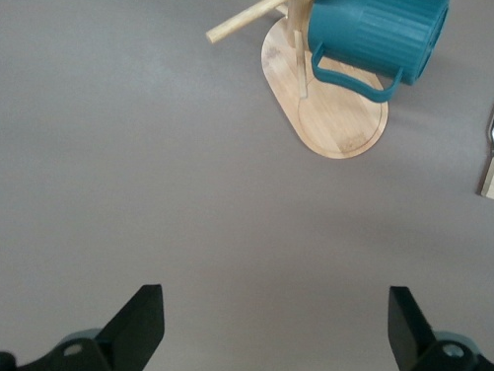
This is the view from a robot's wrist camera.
Measured from the fingertips in the gripper frame, the cup at (380,21) lies seven centimetres to the right, sixteen centimetres up and fifteen centimetres forward.
